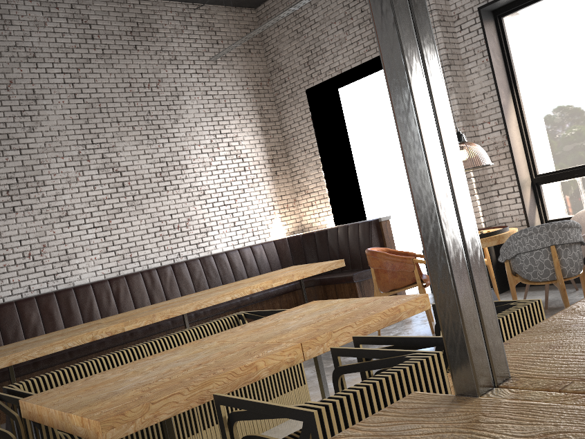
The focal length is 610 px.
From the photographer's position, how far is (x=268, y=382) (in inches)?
165

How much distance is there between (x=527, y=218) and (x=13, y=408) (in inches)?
224

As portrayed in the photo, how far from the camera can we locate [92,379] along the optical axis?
10.3 feet

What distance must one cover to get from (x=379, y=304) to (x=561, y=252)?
201 cm

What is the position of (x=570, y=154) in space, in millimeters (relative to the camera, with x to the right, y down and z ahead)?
(3179, -745, 7003)

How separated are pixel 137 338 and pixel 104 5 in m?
4.65

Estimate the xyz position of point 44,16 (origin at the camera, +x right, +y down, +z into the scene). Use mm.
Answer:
(-3223, -2643, 7914)

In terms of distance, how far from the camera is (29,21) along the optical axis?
778cm

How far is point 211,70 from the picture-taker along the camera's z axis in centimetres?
949

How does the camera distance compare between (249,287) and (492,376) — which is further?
(249,287)

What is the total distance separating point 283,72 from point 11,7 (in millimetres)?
4118

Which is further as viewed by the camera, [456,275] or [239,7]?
[239,7]

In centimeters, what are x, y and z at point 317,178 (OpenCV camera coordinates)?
(39, -66, 977)

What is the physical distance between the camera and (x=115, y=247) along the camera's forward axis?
8.08 metres

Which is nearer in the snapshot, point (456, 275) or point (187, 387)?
point (456, 275)

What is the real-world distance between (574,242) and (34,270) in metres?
5.93

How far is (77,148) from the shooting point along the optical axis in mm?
7940

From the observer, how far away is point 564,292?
4702mm

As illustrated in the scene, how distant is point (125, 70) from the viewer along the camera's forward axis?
28.0 feet

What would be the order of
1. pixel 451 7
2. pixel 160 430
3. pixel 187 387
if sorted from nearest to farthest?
pixel 187 387 < pixel 160 430 < pixel 451 7

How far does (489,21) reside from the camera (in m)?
7.23

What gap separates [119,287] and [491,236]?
442 cm

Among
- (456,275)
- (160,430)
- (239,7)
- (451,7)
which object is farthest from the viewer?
(239,7)
